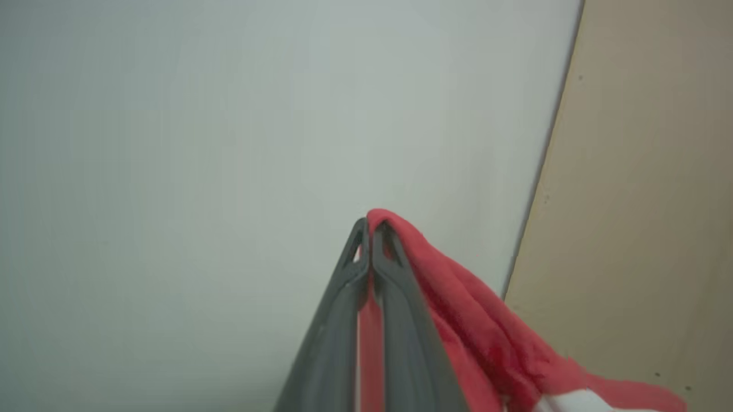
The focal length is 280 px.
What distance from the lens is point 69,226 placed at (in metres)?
0.321

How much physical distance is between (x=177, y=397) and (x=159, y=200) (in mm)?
339

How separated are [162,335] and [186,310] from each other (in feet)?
0.160

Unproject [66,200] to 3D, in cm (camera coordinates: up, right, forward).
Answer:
(2.2, -36.3, 31.4)

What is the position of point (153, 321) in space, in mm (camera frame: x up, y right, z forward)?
(-155, -321, 404)

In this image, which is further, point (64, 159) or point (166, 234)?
point (166, 234)

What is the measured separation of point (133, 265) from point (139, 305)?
0.063 metres

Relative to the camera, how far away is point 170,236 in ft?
1.287

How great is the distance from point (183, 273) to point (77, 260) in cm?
12.5

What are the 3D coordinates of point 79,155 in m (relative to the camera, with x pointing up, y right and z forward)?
(0.075, -0.341, 0.309)

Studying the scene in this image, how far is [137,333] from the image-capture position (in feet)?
1.289

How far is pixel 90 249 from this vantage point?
339mm

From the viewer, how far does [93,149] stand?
31.3 cm

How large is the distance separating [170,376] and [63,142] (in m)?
0.372

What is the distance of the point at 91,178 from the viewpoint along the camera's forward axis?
323mm

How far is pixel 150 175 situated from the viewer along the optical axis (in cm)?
35.5

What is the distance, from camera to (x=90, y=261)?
0.341 m

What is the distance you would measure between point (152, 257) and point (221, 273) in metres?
0.099

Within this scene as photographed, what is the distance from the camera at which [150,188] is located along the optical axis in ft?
1.186
